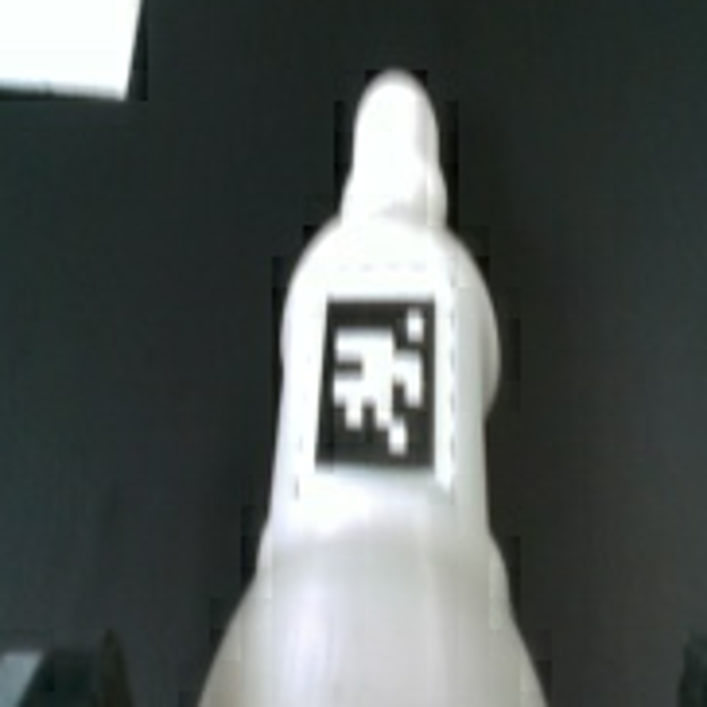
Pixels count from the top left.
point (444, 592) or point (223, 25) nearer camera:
point (444, 592)
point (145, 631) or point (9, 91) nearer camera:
point (145, 631)
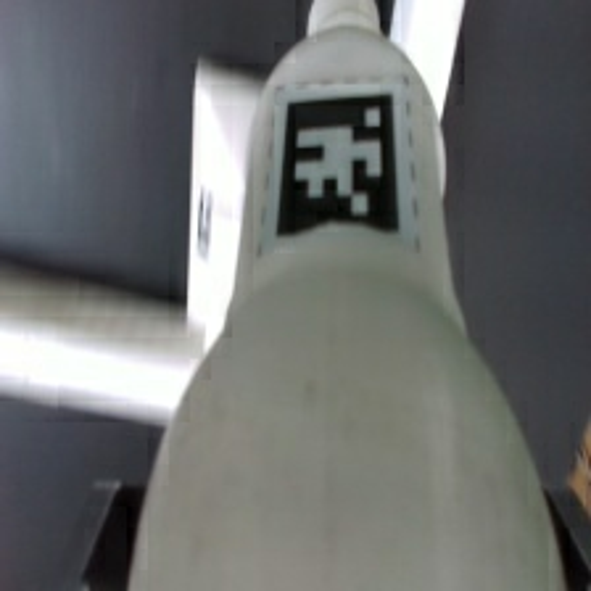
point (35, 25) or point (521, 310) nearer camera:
point (35, 25)
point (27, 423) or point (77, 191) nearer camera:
point (77, 191)
